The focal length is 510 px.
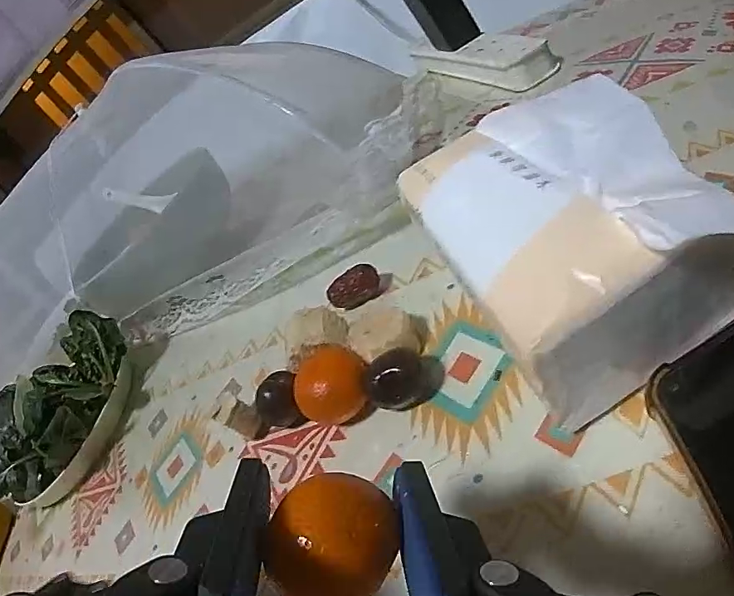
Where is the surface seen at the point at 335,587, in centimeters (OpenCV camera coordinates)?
(-0.6, 5.9, 9.2)

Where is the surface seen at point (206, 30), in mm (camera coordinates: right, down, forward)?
(-437, -774, 1259)

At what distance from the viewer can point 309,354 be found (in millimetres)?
236

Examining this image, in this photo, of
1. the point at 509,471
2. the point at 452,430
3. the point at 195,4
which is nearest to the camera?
the point at 509,471

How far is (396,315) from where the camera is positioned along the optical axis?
0.238 m

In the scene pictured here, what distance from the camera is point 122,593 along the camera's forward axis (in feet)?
0.209

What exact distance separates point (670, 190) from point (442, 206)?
0.093m

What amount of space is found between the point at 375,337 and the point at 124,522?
200mm

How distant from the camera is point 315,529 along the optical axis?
0.094m

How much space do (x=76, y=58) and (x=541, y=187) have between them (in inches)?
64.88

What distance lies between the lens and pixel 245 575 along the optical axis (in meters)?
0.078

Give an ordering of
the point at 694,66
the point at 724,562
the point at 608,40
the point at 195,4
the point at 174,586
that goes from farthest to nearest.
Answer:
the point at 195,4 → the point at 608,40 → the point at 694,66 → the point at 724,562 → the point at 174,586

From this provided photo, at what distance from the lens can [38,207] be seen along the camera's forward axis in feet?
1.611

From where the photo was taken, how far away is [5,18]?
1029 mm

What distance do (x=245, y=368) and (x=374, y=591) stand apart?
9.07 inches

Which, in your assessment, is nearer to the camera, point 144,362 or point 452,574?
point 452,574

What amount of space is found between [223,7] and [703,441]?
147.1 centimetres

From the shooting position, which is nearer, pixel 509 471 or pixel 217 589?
pixel 217 589

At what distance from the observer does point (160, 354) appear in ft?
1.312

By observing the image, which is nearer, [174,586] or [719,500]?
[174,586]

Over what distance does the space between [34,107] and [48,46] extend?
0.361m

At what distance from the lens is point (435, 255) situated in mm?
284

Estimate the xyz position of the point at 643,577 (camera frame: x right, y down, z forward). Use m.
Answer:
(0.084, 0.080, 0.119)
